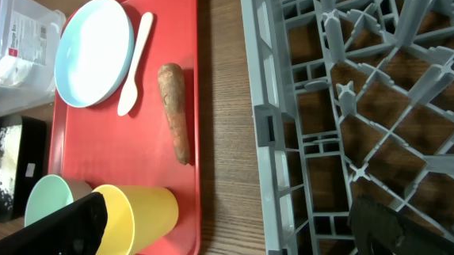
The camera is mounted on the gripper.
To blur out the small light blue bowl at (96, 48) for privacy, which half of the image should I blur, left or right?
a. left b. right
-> a
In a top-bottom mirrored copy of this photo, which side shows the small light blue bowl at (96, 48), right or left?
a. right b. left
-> b
